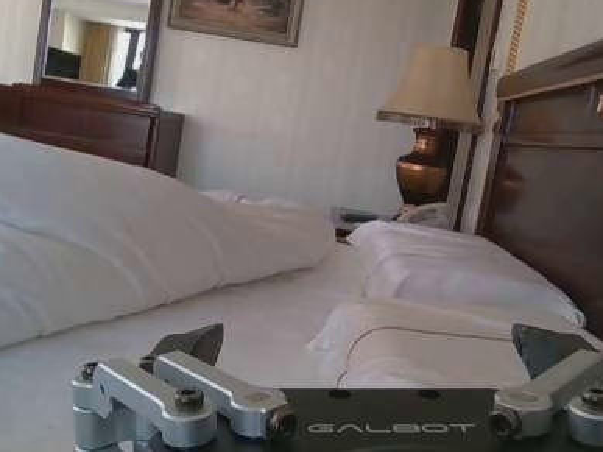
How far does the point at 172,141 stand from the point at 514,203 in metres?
2.402

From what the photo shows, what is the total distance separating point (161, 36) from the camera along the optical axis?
12.166ft

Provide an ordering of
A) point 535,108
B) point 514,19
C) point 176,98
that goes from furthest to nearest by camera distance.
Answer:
point 176,98
point 514,19
point 535,108

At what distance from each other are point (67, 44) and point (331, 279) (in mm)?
3001

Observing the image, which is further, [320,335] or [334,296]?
[334,296]

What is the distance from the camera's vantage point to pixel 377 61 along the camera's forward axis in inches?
143.37

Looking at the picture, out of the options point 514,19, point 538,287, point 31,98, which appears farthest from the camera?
point 31,98

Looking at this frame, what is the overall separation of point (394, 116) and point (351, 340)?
1.750m

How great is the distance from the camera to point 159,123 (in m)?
3.339

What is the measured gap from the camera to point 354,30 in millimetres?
3625

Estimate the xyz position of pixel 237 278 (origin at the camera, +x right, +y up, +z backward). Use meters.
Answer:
(-0.120, -0.098, -1.178)

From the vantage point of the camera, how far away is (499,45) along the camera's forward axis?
2332 millimetres

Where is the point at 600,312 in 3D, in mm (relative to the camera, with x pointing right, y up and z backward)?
(540, -157, -1075)

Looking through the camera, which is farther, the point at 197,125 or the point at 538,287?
the point at 197,125

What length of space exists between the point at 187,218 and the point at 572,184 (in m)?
0.823

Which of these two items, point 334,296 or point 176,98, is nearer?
point 334,296

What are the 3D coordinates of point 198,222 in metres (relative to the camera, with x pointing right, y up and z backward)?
(-0.169, 0.007, -1.025)

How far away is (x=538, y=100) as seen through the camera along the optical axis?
1594 millimetres

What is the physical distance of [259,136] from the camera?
3757mm

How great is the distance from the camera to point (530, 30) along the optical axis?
194.0 cm

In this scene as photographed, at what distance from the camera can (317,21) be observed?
11.916 feet

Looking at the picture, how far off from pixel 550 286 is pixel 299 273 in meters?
0.554

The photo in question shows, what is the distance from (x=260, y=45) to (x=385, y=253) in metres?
2.590
